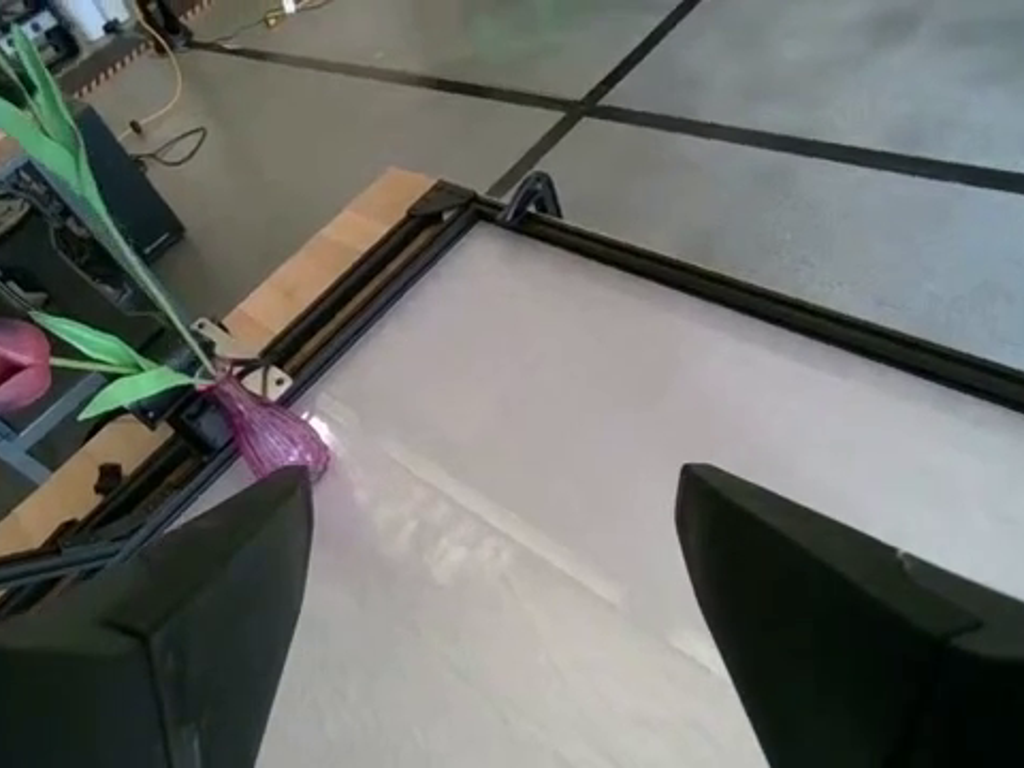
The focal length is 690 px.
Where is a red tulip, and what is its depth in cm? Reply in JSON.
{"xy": [3, 376], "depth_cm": 39.2}
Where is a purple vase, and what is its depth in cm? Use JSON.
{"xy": [278, 440], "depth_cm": 59.2}
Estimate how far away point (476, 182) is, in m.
2.254
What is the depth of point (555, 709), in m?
0.446
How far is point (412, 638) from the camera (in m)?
0.509
